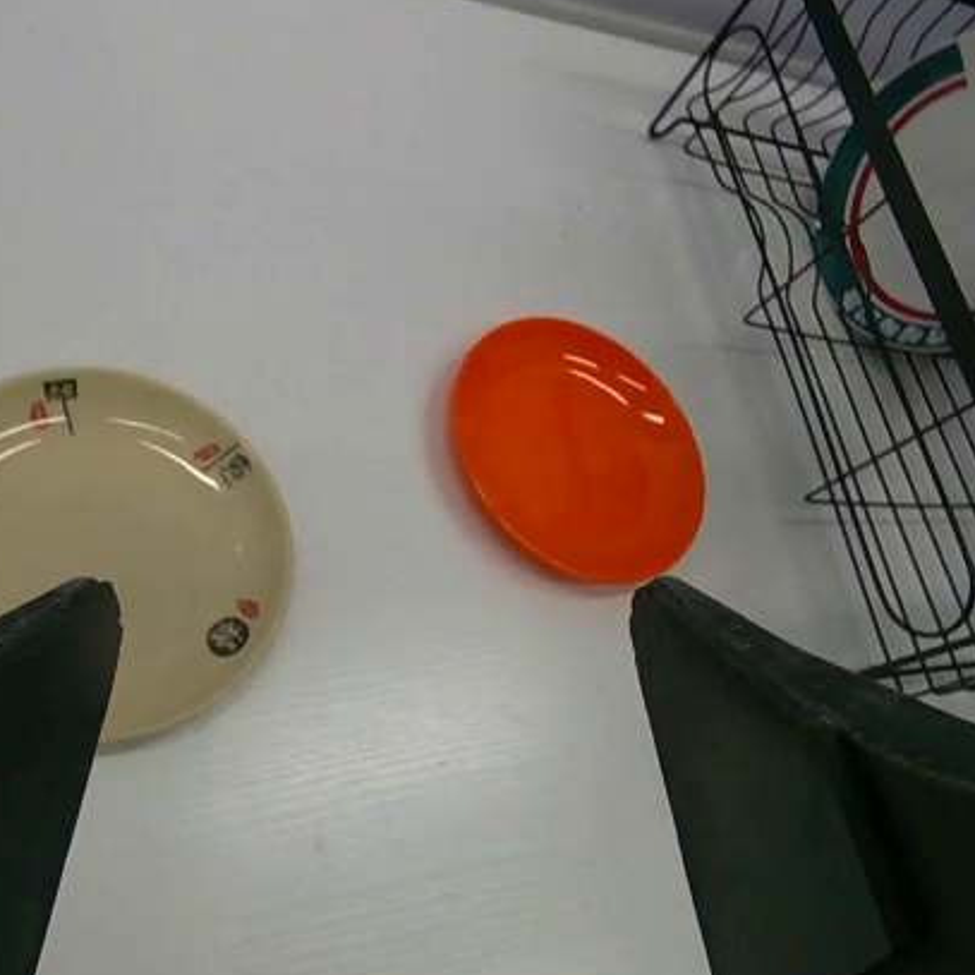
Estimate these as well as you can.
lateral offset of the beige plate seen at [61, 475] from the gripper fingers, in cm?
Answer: left: 13.1
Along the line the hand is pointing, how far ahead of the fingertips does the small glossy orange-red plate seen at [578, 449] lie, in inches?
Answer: 9.5
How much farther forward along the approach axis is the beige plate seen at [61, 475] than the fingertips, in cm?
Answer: 15.3
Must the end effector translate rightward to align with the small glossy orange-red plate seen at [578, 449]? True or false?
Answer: true
